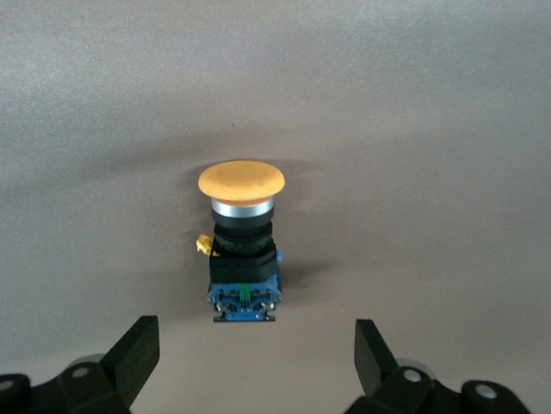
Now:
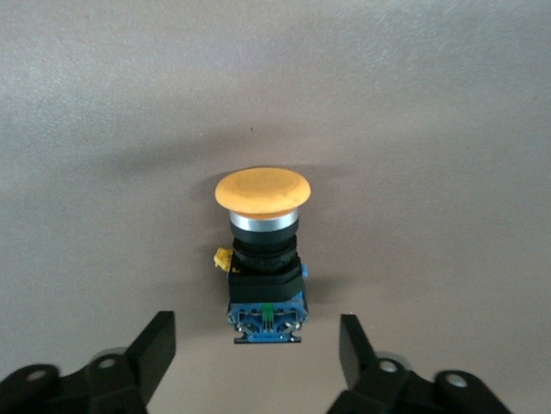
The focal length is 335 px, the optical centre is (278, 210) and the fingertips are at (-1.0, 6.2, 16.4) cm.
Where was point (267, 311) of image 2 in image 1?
[245, 292]
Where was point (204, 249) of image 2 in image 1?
[187, 235]
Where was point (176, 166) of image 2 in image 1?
[162, 157]
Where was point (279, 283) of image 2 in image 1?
[255, 265]
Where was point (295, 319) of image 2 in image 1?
[270, 299]
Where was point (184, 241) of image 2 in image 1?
[168, 228]
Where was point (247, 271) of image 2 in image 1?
[226, 254]
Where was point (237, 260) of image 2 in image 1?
[217, 245]
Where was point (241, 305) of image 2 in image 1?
[220, 286]
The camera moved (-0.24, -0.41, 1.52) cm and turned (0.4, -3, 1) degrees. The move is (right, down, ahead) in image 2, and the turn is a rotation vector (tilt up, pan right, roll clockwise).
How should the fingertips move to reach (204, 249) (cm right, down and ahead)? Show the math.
Match in image 1: (187, 235)
Lens distortion: small
Corrected for the turn = (187, 235) rotated by (-0.4, 3, -1) degrees = (206, 238)
Parallax in y = 238 - 249 = -11 px
Pixels from centre = 238 - 210 = 28 px
Depth = (focal length * move down - pixels from centre * move ahead) / parallax = (335 * (-0.41) - 28 * 1.52) / (-11) = (-137.35 - 42.56) / (-11) = -179.91 / (-11) = 16.4 cm
Right of the camera = (x - centre x) * depth / focal length = (204 - 278) * 16.4 / 335 = -3.6 cm
Down from the camera = (y - centre y) * depth / focal length = (249 - 210) * 16.4 / 335 = 1.9 cm
Offset = (right, down, depth) - fingertips = (-3.6, 1.9, 16.4) - (-1.0, 6.2, 16.4) = (-2.6, -4.3, 0.0) cm
If I closed now, would that point be between the fingertips? no
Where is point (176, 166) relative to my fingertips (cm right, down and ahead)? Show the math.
Match in image 1: (162, 157)
Lens distortion: small
Corrected for the turn = (162, 157) rotated by (-0.4, 3, -1) degrees = (181, 162)
Parallax in x = 181 - 176 = 5 px, too small to triangulate
Depth by eye ≈ 15.2 cm
Right of the camera = (x - centre x) * depth / focal length = (176 - 278) * 15.2 / 335 = -4.6 cm
Down from the camera = (y - centre y) * depth / focal length = (166 - 210) * 15.2 / 335 = -2.0 cm
Offset = (right, down, depth) - fingertips = (-4.6, -2.0, 15.2) - (-1.0, 6.2, 16.4) = (-3.6, -8.2, -1.2) cm
If I closed now, would that point be between the fingertips? no
